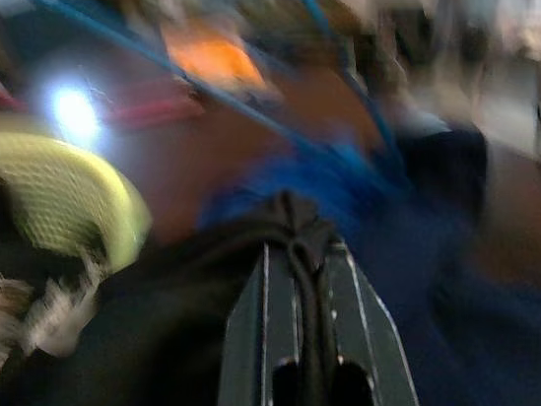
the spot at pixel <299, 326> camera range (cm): 7.1
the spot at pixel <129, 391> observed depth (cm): 9.3
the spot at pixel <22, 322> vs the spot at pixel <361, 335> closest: spot at pixel <361, 335>
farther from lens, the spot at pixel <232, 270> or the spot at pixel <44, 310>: spot at pixel <44, 310>
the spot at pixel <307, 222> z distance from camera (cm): 10.5
